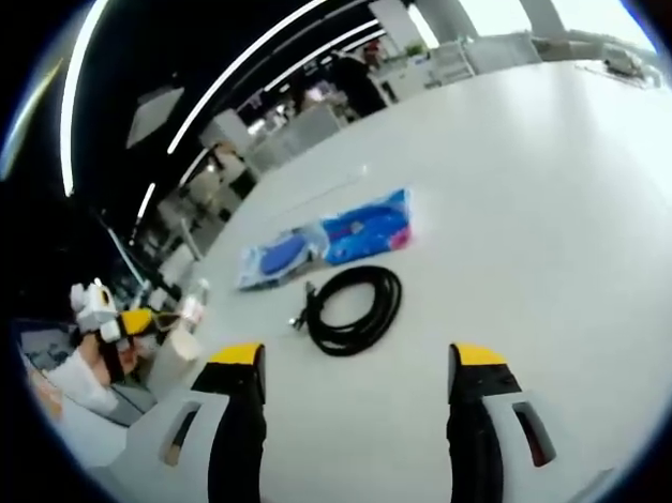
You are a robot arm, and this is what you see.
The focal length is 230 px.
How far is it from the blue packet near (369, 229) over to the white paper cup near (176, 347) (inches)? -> About 16.4 inches.
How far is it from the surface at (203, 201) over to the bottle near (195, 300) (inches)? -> About 190.1 inches.
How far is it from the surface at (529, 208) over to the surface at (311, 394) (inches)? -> About 12.0 inches.
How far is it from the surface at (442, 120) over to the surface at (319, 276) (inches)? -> About 18.5 inches.
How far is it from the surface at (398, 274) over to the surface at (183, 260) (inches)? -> About 86.9 inches.
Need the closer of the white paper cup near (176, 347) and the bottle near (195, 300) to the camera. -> It's the white paper cup.
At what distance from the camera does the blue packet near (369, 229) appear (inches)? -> Roughly 11.7 inches from the viewpoint.
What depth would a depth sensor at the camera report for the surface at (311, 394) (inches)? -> 7.7 inches from the camera.
